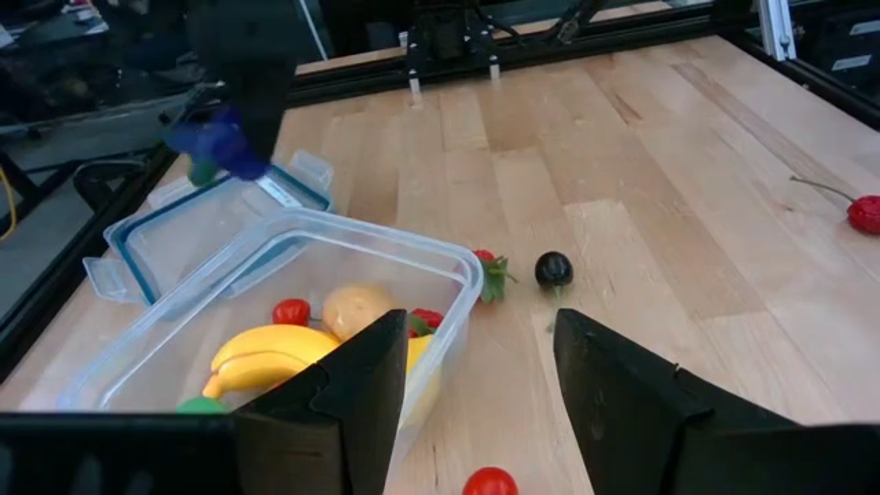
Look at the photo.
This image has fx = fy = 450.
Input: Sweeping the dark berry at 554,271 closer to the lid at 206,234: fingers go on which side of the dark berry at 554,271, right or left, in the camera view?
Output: right
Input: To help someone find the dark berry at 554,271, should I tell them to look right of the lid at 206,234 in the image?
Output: yes
